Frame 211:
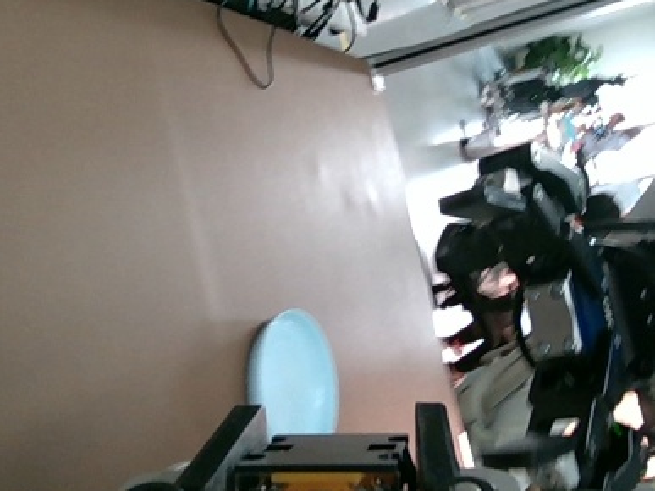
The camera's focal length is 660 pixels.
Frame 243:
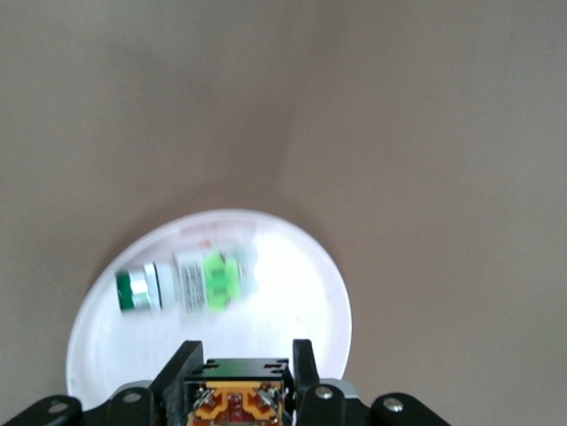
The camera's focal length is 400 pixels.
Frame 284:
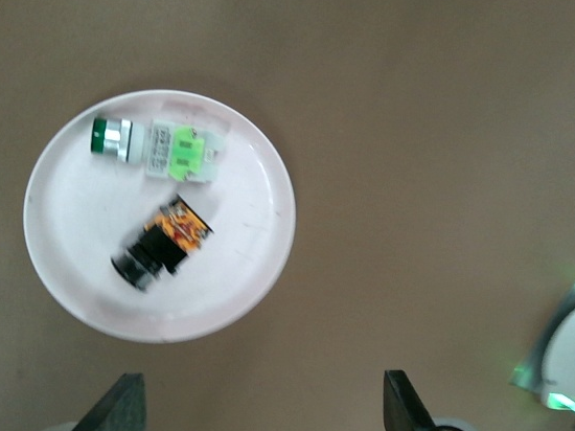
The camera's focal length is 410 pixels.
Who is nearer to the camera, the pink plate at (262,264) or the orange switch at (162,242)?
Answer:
the orange switch
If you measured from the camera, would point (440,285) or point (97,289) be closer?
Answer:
point (97,289)
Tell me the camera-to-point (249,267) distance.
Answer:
335 mm
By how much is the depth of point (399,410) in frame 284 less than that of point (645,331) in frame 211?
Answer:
203 mm
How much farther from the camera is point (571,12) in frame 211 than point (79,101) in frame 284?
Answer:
902 mm
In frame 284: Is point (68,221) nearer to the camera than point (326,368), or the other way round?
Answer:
point (68,221)
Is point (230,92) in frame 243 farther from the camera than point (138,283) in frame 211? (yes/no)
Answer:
no
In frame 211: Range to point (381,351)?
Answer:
1139 mm
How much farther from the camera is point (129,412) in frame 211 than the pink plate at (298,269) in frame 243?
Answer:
312 mm
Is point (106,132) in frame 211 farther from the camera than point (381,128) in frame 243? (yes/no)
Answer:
yes
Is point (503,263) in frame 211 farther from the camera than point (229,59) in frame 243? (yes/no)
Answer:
yes
